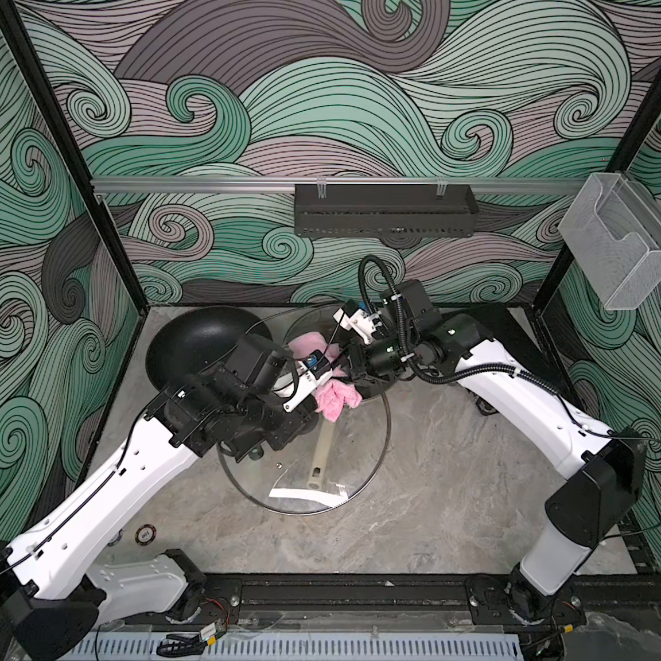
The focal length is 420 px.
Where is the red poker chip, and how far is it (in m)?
(145, 534), 0.826 m
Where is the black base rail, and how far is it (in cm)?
(481, 598), 73.3 cm
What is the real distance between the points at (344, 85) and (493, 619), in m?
1.034
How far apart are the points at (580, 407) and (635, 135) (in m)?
0.633
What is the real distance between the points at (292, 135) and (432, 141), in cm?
30.6
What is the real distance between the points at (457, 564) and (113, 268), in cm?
107.6
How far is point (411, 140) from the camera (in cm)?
91.2
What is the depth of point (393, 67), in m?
0.804
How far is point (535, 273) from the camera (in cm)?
119.1
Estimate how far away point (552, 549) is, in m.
0.570
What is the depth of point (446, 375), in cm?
57.0
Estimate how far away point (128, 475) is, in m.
0.419
